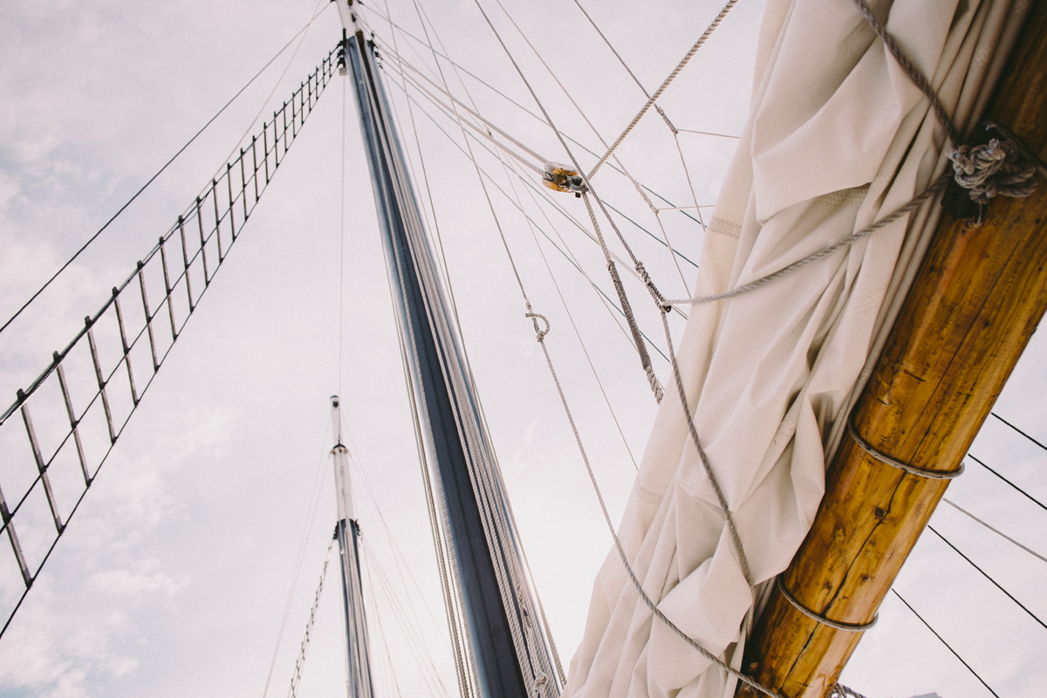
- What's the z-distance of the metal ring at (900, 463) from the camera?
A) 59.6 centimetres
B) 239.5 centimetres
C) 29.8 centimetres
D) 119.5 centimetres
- D)
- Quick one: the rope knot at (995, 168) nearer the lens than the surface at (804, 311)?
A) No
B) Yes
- B)
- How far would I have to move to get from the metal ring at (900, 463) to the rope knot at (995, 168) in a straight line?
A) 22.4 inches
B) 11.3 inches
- A)
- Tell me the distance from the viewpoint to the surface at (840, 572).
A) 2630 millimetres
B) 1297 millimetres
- B)
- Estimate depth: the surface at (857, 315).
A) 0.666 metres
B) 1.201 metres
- B)
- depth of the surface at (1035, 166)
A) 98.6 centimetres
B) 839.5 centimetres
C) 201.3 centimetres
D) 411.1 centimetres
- A)
